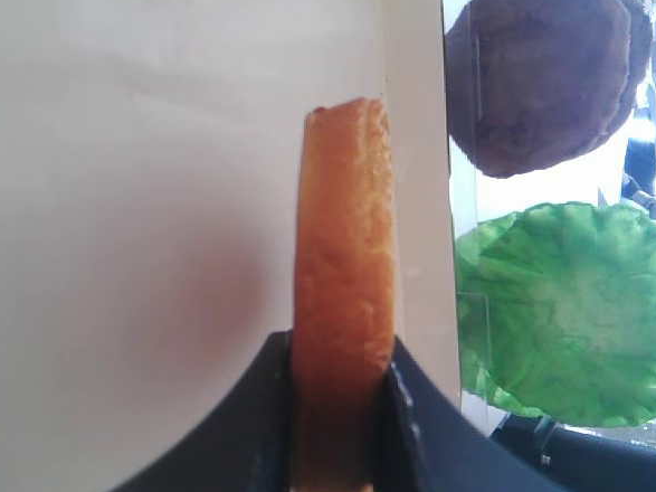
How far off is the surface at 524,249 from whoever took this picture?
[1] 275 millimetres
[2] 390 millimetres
1
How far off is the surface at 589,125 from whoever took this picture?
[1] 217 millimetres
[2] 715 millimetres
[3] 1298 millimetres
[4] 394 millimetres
1
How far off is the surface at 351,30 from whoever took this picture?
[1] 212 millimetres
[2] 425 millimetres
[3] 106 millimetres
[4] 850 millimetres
1
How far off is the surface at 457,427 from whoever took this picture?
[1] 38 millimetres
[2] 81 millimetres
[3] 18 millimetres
2
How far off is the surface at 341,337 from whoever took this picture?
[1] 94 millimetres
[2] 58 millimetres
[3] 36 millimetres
1
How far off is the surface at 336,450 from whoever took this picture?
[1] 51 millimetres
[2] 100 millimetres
2
